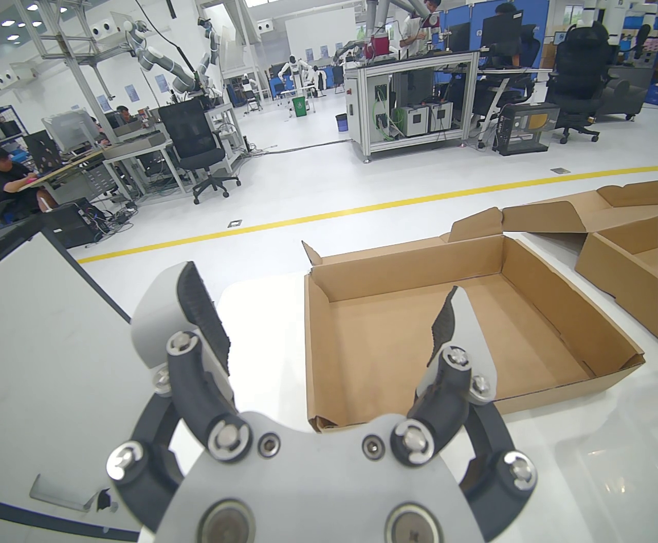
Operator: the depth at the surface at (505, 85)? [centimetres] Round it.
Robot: 226 cm
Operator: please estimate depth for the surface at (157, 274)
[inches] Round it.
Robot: 74 in
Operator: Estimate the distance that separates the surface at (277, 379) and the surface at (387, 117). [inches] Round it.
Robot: 125 in
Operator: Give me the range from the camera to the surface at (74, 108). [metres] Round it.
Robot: 3.39 m
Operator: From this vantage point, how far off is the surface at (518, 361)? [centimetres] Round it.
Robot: 28 cm
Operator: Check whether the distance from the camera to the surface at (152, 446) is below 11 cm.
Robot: yes
